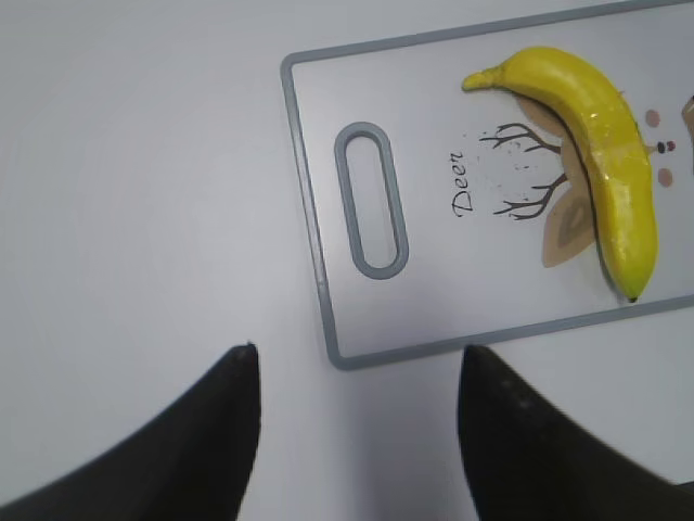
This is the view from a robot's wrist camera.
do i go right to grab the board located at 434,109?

Yes.

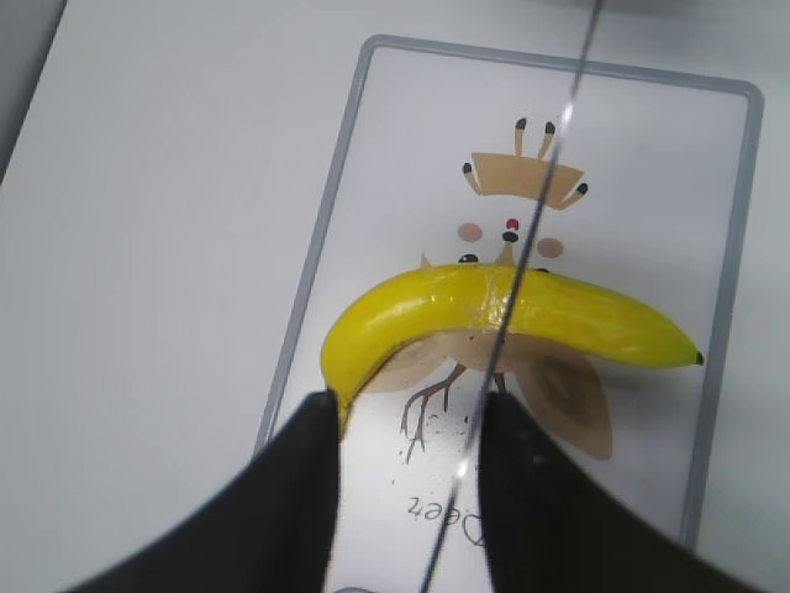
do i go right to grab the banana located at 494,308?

Yes.

